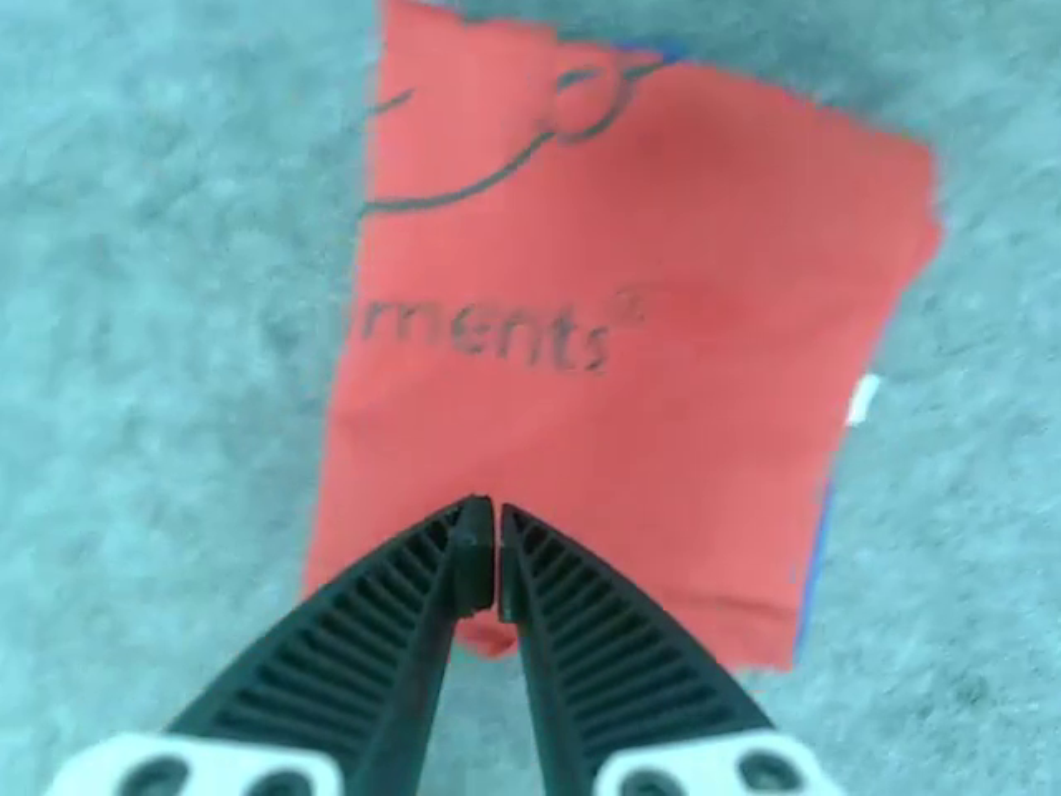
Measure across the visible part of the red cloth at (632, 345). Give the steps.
True span ≈ 14.4 cm
Edge pixels: (356, 294), (853, 386)
Span in the image = sqrt((853 - 356)^2 + (386 - 294)^2) = 505 px
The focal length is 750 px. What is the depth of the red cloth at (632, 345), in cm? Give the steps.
Distance = focal length * true span / span in the image = 750 * 14.4 / 505 = 21.4 cm
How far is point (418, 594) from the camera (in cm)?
10.7
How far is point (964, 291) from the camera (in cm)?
24.1
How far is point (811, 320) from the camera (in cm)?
20.9
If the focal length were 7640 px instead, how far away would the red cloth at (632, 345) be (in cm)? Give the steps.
Distance = focal length * true span / span in the image = 7640 * 14.4 / 505 = 217.9 cm
